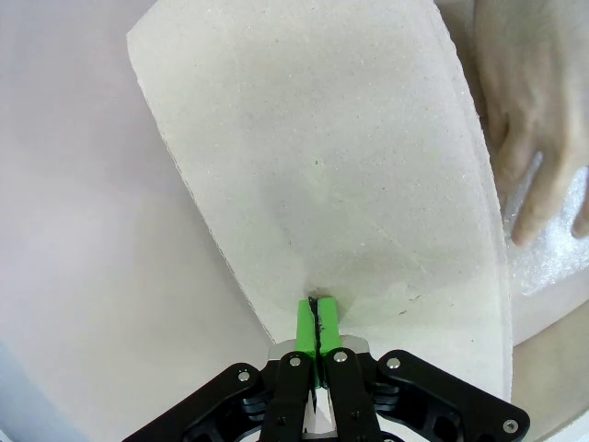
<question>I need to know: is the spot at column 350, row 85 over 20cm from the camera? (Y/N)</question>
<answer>N</answer>
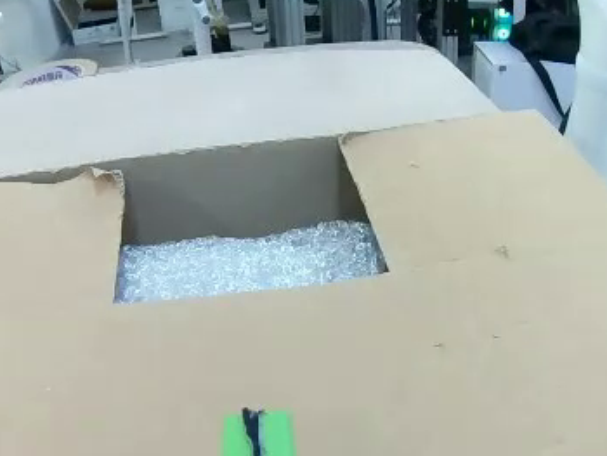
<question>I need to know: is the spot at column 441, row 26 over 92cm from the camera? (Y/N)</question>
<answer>Y</answer>
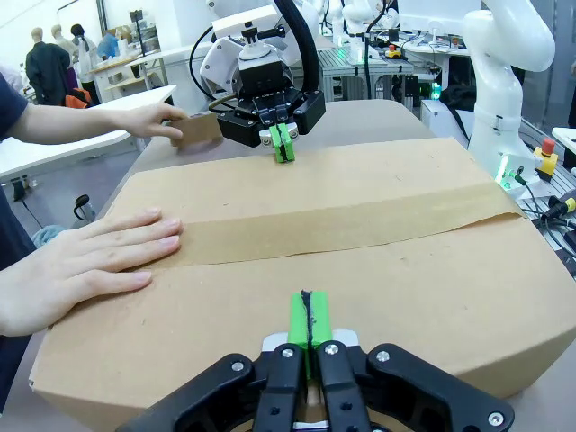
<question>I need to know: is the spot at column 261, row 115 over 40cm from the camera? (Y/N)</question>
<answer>N</answer>
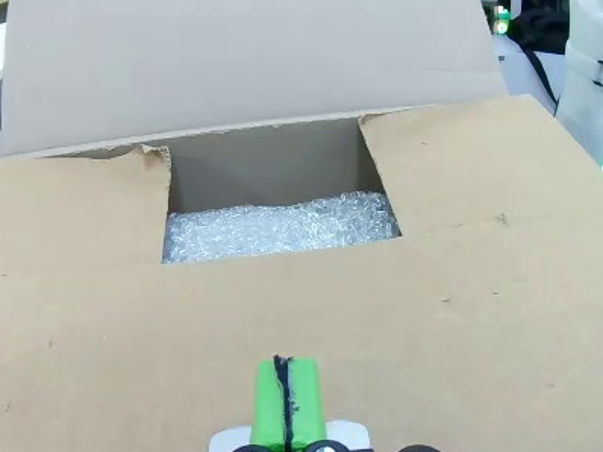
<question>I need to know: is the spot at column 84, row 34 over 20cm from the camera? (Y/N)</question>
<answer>Y</answer>
